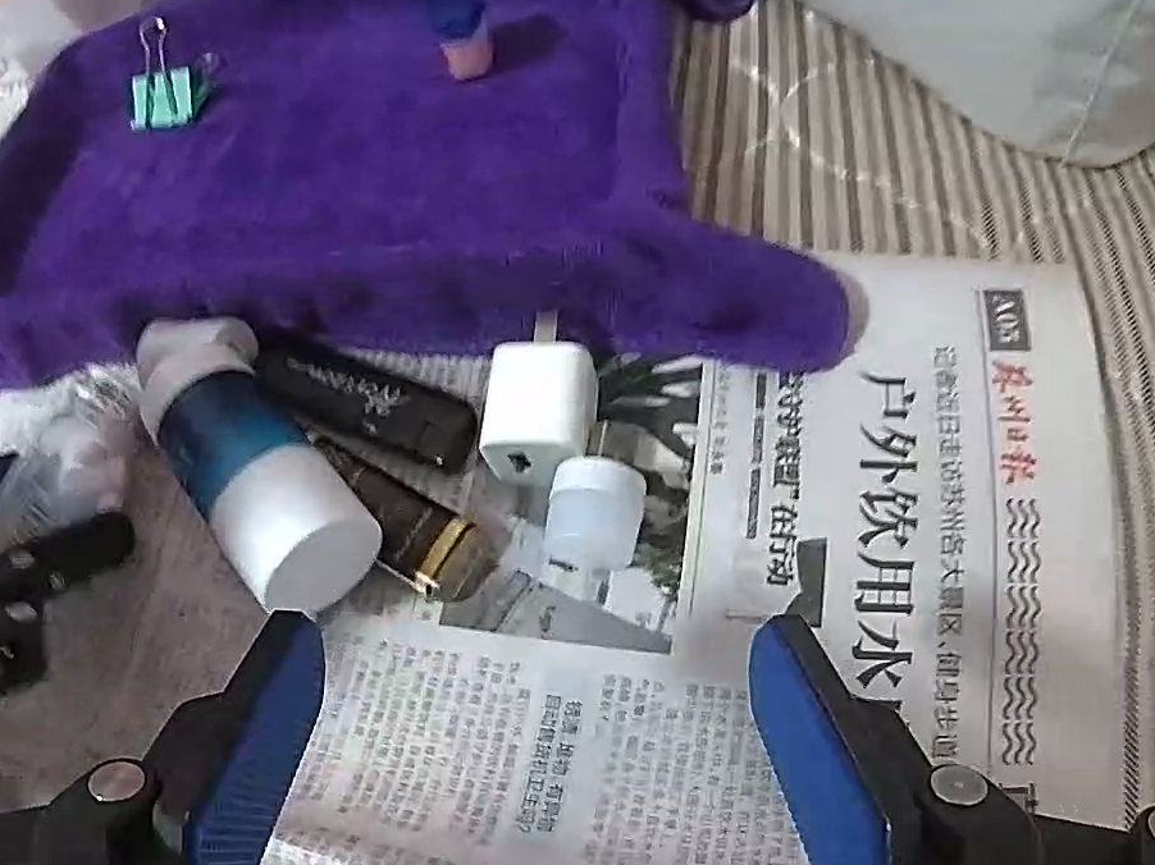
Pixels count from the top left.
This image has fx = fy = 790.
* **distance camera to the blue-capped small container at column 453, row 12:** 27.2 centimetres
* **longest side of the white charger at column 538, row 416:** 4.2 centimetres
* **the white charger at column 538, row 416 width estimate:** 2.8 centimetres
